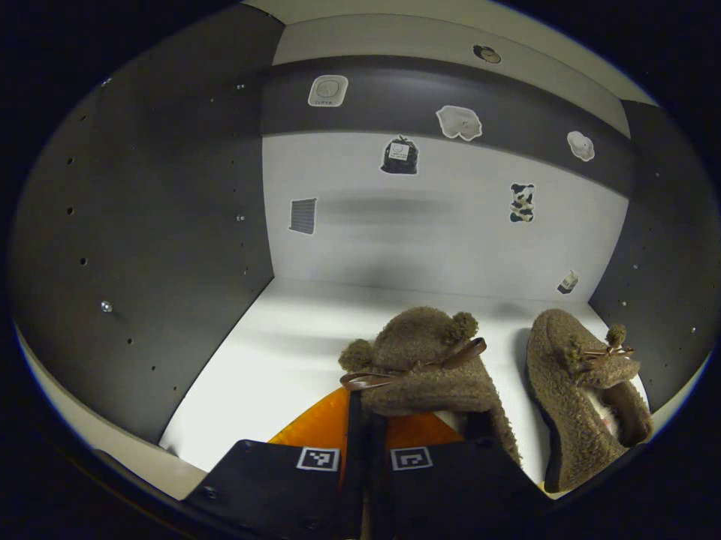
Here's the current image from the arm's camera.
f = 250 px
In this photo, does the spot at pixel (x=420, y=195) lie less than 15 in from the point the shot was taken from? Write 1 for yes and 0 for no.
1
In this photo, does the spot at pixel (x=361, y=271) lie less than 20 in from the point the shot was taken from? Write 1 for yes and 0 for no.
1
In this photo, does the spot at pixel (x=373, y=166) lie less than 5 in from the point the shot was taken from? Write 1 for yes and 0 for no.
0
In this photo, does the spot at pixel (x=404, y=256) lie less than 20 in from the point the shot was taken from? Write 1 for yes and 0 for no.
1
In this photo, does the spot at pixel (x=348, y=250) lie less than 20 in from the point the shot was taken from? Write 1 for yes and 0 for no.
1
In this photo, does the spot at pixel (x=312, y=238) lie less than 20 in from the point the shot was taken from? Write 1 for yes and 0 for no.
1
